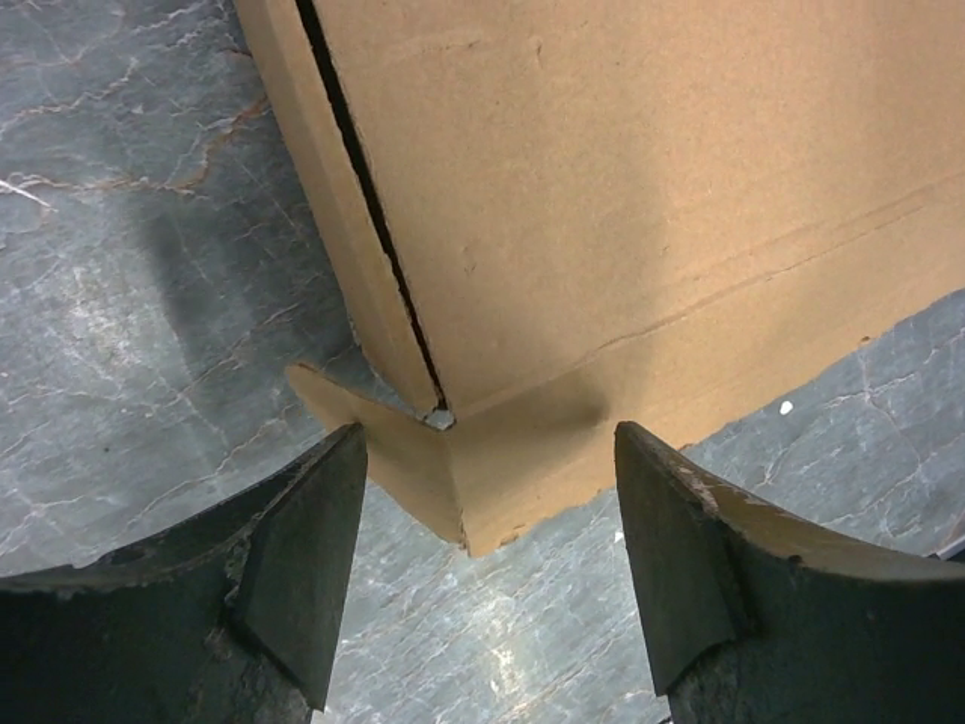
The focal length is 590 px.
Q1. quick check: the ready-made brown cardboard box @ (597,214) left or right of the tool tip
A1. right

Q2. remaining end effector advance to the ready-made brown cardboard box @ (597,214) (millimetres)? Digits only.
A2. 21

